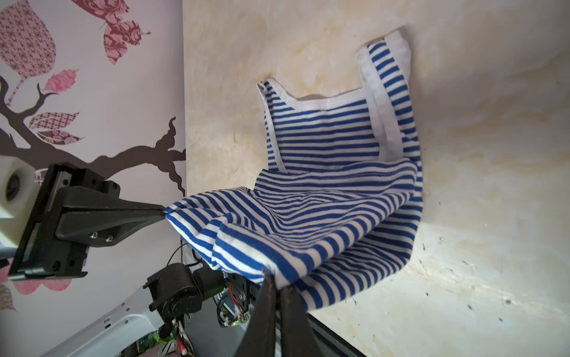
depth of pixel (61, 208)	0.192 m
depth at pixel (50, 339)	0.530 m
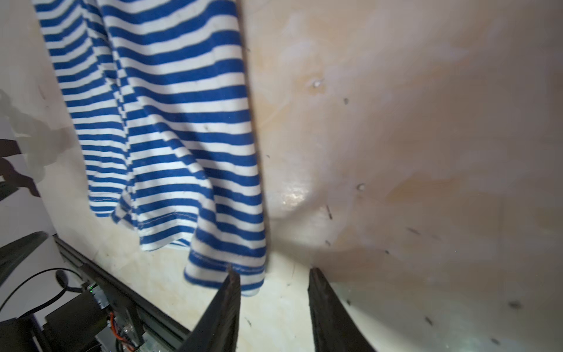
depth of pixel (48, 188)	0.364 m
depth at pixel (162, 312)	0.231 m
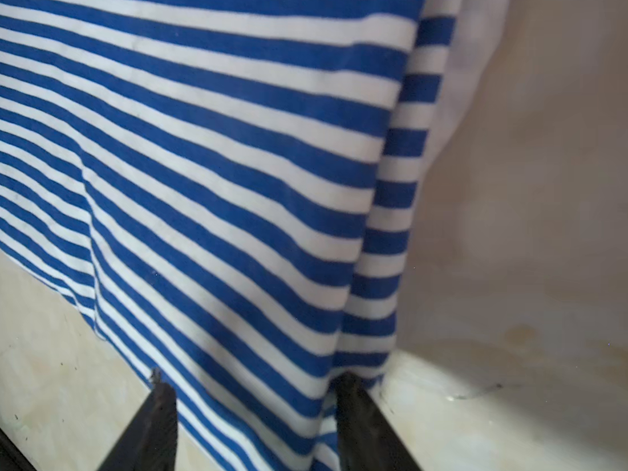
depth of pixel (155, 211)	0.111 m
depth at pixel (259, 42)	0.081 m
